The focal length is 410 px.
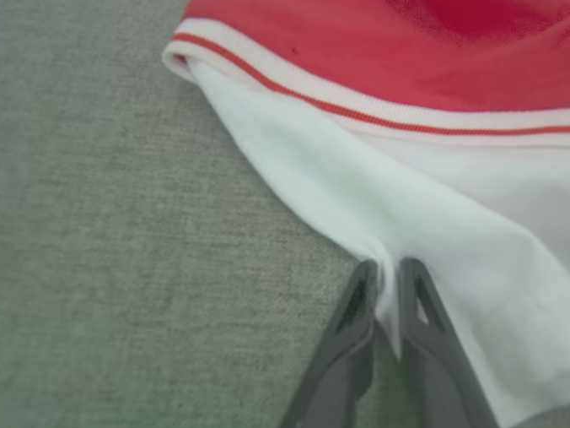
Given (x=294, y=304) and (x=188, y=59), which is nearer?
(x=294, y=304)

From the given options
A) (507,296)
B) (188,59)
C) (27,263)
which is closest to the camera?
(507,296)

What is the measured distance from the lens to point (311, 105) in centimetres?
12.2

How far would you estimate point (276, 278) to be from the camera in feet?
0.339

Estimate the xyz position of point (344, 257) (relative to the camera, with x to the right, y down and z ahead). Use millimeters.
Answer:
(16, 11, 107)

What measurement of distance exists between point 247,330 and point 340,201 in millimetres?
42

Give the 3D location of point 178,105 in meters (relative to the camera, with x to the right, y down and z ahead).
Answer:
(-0.031, -0.032, 0.138)

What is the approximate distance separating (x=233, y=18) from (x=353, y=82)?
40mm

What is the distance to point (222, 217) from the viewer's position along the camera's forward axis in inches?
4.46

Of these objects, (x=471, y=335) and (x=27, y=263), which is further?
(x=27, y=263)

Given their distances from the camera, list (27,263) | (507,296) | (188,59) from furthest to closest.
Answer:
1. (188,59)
2. (27,263)
3. (507,296)

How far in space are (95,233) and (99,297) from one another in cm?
1.7

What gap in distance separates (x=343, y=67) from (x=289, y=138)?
0.037 m

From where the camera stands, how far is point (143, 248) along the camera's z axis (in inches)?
4.27

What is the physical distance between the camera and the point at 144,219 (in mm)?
113

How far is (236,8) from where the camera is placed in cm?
13.6

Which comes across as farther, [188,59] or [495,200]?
[188,59]

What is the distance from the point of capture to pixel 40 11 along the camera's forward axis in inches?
6.60

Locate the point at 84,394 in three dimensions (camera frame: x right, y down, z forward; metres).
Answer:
(-0.041, 0.038, 0.090)

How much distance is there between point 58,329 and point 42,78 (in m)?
0.083

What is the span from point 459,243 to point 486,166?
26 millimetres

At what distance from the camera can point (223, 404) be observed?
0.088 metres

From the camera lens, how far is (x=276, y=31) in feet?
0.449
